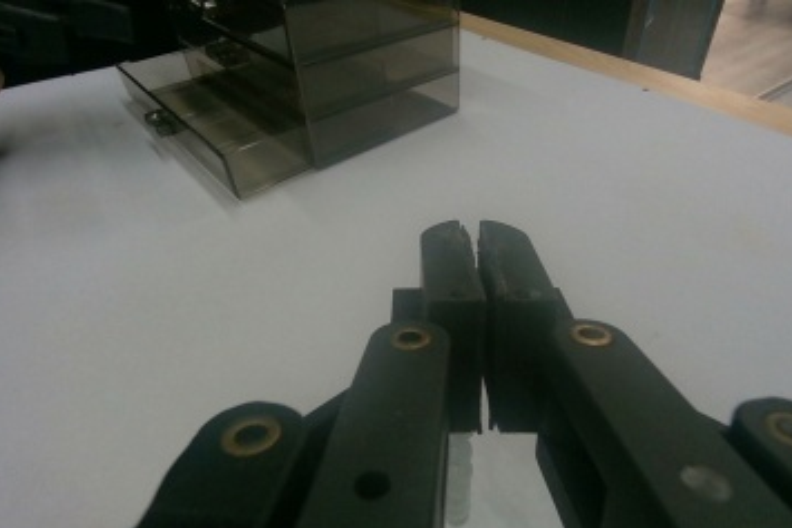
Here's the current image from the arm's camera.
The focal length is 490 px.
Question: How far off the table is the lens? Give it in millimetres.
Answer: 168 mm.

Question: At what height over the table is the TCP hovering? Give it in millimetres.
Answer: 88 mm.

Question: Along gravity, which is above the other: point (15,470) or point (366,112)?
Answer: Point (366,112).

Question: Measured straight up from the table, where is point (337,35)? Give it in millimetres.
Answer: 80 mm.

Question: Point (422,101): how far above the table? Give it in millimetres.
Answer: 21 mm.

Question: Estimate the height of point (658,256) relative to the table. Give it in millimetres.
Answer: 0 mm.

